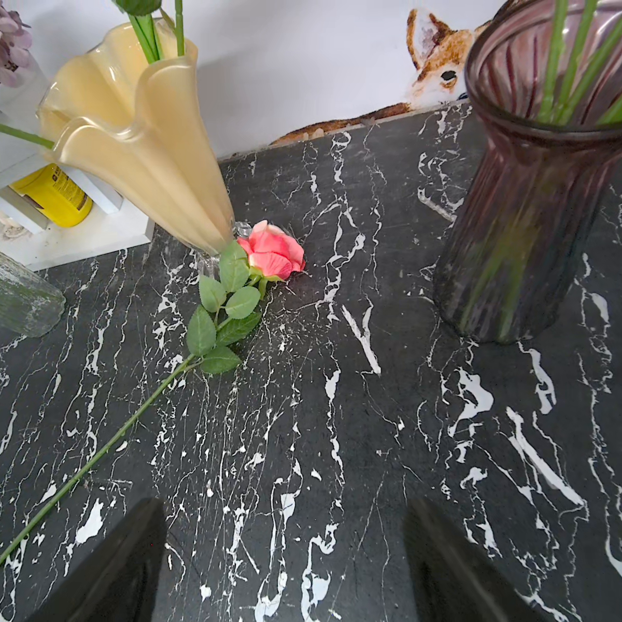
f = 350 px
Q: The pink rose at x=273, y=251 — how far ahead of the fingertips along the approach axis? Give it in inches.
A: 12.4 in
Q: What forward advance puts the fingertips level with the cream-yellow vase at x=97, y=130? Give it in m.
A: 0.214 m
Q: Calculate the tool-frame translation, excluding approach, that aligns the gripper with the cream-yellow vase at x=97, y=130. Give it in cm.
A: 14.0 cm to the left and 8.7 cm up
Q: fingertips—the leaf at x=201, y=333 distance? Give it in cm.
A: 31.8 cm
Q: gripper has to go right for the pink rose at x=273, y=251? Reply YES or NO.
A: NO
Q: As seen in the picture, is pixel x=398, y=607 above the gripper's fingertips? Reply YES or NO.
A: NO
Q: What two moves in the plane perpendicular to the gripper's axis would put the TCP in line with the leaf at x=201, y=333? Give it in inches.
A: 4.0 in to the left and 4.2 in down
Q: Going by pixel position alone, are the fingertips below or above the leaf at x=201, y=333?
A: below
